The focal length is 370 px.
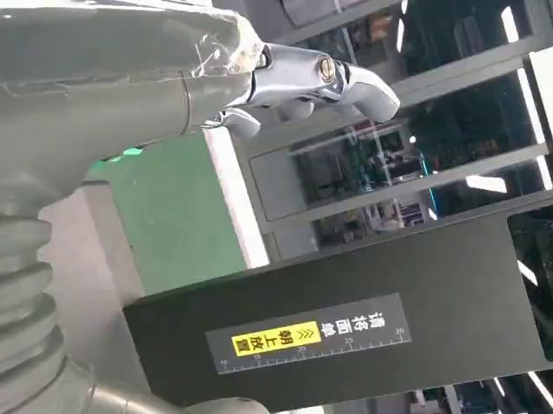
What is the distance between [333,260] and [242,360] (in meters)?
0.147

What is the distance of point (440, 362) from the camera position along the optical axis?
0.322m

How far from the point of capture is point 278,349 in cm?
37.1

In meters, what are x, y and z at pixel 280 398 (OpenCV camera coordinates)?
(0.004, 0.197, 0.378)

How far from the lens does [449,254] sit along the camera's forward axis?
0.310m

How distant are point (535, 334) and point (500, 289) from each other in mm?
47

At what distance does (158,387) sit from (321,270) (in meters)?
0.239

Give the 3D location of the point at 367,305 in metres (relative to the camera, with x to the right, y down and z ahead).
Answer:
(0.085, 0.092, 0.338)

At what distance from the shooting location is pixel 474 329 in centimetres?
31.0

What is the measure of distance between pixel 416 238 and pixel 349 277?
0.070 metres

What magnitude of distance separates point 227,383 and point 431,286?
0.770 feet

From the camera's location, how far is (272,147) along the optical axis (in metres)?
2.831

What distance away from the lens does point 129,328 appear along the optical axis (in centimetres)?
43.0

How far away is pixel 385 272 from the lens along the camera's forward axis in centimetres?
32.9

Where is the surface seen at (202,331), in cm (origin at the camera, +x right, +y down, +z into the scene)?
(-7.8, 13.3, 39.8)

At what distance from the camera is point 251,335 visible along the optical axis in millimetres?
379

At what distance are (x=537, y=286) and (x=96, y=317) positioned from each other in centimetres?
42.2

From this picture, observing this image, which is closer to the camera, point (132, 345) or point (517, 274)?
point (517, 274)

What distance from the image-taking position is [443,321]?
1.042ft
